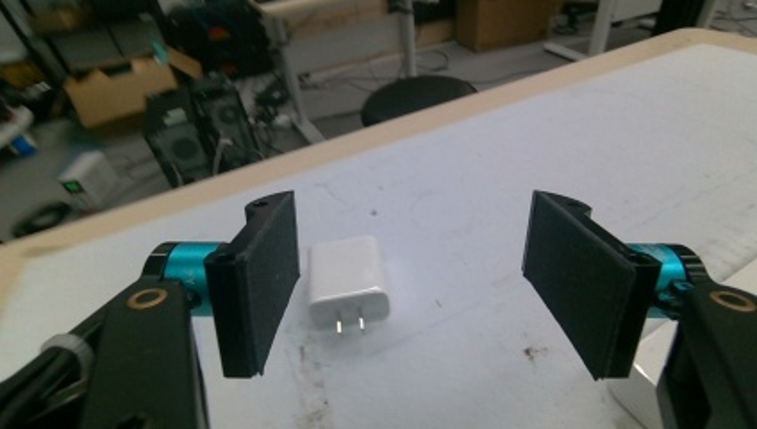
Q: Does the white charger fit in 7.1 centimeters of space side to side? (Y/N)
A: Y
